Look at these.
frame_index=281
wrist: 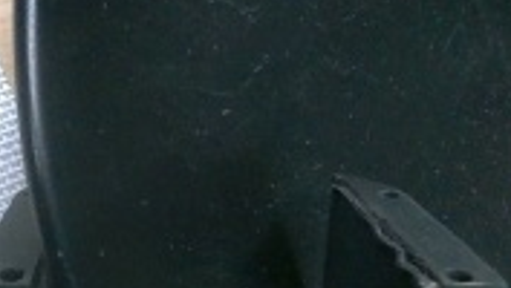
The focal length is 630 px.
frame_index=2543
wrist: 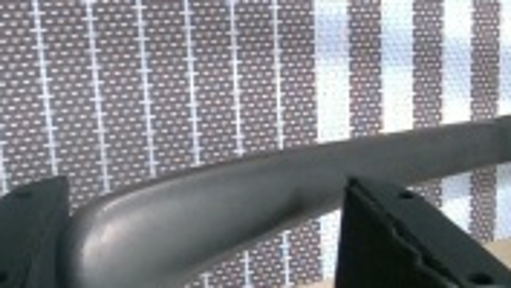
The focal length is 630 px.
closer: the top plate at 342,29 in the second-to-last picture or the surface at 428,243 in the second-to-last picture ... The surface at 428,243 in the second-to-last picture
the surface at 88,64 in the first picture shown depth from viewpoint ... 3.2in
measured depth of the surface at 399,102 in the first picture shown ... 5.9in
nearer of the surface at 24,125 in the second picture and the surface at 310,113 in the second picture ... The surface at 24,125 in the second picture
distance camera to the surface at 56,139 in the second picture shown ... 5.9in
